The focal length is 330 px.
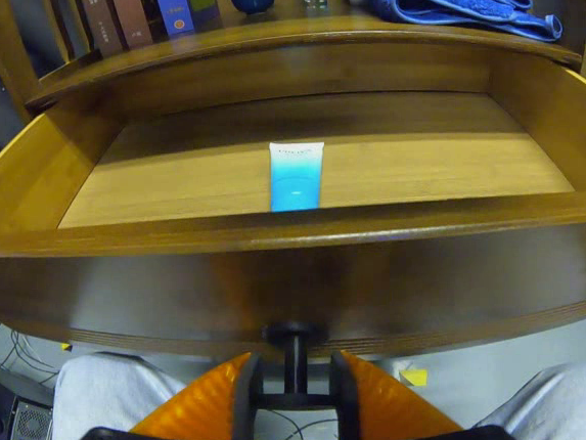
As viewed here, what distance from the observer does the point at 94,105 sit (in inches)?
13.03

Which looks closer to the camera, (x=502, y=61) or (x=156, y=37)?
(x=502, y=61)

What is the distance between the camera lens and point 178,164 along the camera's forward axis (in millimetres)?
312

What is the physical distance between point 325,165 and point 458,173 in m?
0.113

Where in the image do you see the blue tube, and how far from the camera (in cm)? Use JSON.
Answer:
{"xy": [296, 177], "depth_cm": 26.5}

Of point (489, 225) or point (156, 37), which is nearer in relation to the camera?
point (489, 225)

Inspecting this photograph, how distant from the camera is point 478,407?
0.661 metres

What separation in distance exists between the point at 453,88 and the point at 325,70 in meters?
0.162

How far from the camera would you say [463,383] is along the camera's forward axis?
2.372ft

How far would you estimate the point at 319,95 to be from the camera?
1.214ft

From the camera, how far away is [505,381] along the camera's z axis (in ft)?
2.284

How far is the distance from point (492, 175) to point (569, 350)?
3.216 ft

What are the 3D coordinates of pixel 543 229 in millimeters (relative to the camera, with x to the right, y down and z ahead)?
(82, 3, 88)

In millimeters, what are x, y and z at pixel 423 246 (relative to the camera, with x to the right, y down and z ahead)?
(39, 9, 96)

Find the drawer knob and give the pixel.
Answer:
(293, 349)

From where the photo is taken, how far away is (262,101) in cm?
37.5

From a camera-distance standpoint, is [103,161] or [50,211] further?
[103,161]

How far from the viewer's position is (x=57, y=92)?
0.242 meters

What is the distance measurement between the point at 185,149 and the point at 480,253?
302 mm
